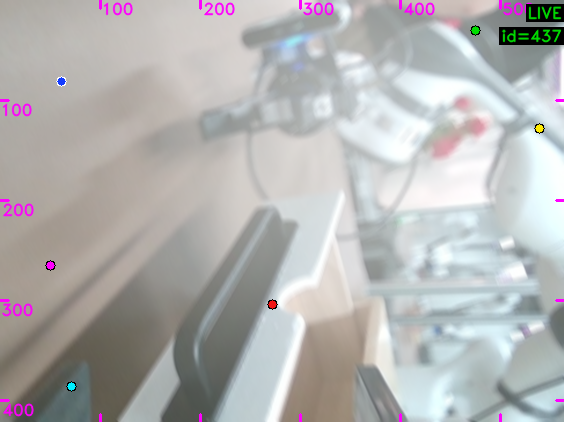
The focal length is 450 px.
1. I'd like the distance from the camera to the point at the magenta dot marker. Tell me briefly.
Around 322 mm.
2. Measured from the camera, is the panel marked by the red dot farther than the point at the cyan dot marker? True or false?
true
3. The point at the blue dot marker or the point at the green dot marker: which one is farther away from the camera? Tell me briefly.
The point at the green dot marker is farther.
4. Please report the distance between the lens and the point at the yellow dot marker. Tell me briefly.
532 mm from the camera.
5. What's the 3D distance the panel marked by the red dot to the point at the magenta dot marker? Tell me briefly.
That's roughly 171 mm.
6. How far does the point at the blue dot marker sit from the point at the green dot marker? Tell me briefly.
The distance is about 1264 mm.
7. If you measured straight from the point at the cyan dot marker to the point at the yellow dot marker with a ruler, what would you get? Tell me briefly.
558 mm
